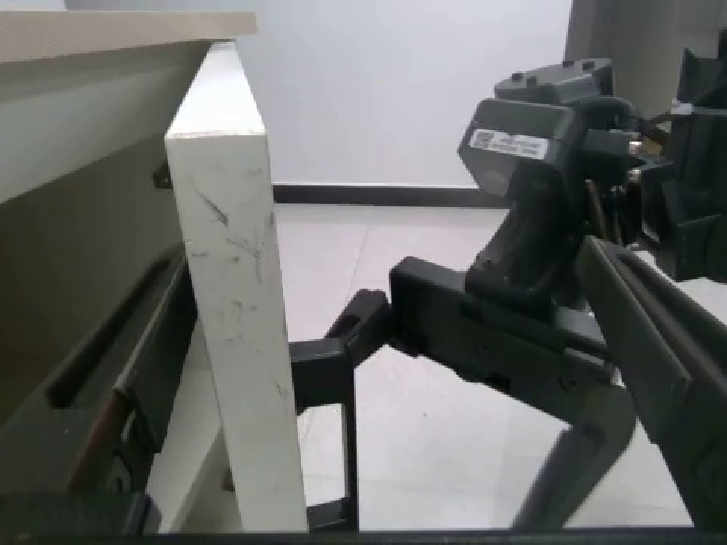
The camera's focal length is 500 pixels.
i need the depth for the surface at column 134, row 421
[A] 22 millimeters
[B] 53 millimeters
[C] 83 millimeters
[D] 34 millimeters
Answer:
C
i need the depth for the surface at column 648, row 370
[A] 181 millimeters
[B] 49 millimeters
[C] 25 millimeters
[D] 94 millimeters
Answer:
D
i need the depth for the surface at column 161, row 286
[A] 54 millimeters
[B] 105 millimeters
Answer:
B
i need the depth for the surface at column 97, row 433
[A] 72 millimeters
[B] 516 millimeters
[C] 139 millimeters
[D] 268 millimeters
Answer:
A
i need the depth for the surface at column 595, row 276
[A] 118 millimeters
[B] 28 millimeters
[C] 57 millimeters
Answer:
A
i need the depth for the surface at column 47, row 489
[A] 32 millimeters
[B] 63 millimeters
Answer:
B
